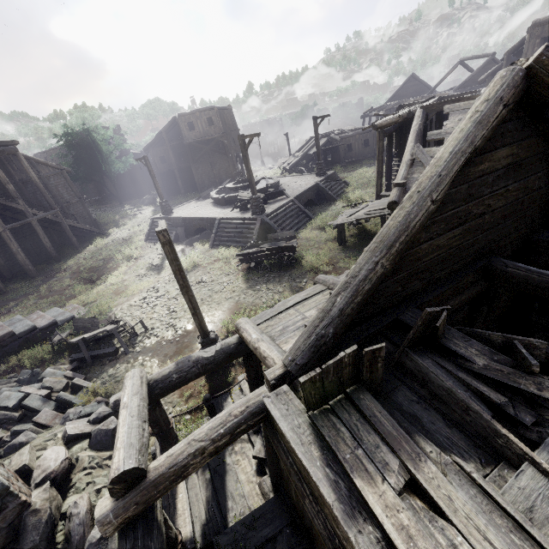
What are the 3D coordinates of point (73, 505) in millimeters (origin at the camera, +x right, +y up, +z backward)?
(-4048, -4652, -5523)

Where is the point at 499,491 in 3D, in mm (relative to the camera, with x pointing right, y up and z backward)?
(2051, -1973, -2500)

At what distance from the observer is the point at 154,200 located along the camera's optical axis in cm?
3744

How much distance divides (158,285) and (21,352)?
6.28 meters

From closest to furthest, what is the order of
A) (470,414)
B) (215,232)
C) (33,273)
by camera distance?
(470,414) → (215,232) → (33,273)

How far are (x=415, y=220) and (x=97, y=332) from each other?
1144 cm

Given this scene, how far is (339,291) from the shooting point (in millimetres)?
3877

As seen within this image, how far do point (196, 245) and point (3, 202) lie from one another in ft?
48.3

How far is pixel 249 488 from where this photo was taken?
562 cm

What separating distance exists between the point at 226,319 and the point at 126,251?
1358cm

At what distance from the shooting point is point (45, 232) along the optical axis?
81.2 ft

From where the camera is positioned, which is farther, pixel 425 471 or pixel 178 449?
pixel 178 449

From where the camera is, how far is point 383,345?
10.0ft

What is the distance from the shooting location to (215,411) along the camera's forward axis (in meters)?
7.07

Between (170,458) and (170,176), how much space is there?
43.0 meters

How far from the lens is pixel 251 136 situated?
617 inches

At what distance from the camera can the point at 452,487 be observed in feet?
7.73

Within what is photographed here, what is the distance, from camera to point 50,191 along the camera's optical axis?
25672mm

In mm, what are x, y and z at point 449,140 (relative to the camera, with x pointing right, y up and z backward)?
(2484, 1910, -3906)

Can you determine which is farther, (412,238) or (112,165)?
(112,165)

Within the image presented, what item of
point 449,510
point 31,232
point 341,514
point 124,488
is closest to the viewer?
point 449,510

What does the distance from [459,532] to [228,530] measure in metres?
4.42
